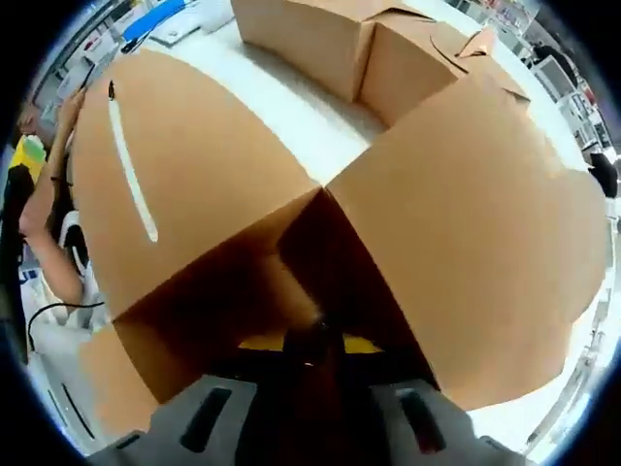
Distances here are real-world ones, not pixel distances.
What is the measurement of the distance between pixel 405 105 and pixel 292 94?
0.316 feet

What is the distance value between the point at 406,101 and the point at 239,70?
0.173m

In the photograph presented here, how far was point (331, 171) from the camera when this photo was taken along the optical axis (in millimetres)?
137

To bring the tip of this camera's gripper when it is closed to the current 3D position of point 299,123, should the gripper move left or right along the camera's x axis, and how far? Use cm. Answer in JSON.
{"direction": "left", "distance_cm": 2.2}

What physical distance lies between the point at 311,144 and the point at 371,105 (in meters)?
0.056

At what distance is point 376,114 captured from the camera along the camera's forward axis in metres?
0.131

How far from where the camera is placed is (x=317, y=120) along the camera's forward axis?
0.142 meters

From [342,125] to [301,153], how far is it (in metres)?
0.041

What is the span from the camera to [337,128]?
14.1 cm

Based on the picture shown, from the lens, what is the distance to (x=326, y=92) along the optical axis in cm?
14.5

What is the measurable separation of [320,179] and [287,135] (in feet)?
0.146

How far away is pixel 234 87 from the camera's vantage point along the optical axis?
150 millimetres

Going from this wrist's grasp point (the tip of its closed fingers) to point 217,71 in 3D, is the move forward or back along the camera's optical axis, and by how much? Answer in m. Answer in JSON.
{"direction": "forward", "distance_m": 0.028}

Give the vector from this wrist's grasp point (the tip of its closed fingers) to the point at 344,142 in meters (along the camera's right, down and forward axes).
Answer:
(0.012, -0.123, 0.012)

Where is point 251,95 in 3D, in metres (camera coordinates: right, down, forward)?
(-0.056, -0.125, 0.148)

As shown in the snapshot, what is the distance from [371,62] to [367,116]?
0.164 ft

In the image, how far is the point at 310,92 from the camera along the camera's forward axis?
0.480 feet

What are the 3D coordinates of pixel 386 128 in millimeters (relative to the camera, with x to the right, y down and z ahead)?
(56, -81, 136)

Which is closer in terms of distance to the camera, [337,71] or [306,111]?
[337,71]

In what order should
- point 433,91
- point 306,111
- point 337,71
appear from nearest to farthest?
point 433,91
point 337,71
point 306,111

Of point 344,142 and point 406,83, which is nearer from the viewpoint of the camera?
point 406,83

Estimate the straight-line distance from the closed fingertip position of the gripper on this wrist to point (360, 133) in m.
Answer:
0.135

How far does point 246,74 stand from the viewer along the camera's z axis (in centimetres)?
15.3

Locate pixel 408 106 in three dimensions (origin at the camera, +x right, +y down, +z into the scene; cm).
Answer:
(6.0, -8.1, 10.1)

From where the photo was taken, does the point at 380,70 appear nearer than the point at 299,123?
Yes

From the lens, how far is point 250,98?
5.81 inches

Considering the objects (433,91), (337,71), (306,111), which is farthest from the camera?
(306,111)
